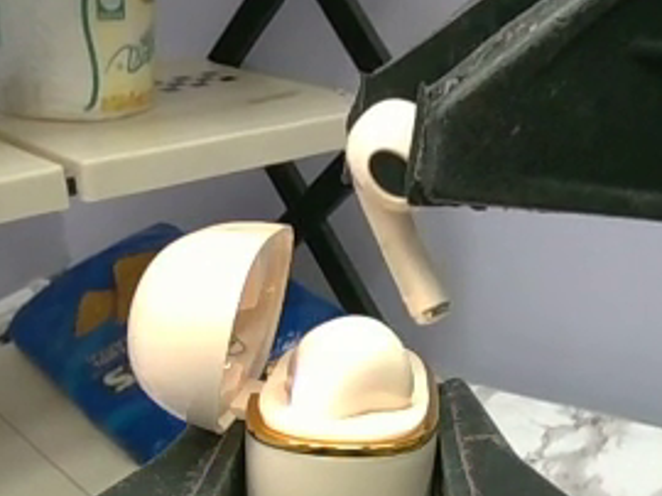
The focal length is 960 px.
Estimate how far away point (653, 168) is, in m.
0.135
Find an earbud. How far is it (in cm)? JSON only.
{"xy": [386, 131], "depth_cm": 13.2}
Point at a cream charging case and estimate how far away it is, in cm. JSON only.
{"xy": [342, 421], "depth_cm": 10.7}
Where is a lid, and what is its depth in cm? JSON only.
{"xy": [212, 295], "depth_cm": 10.5}
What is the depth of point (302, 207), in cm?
74.8
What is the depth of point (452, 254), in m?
0.794
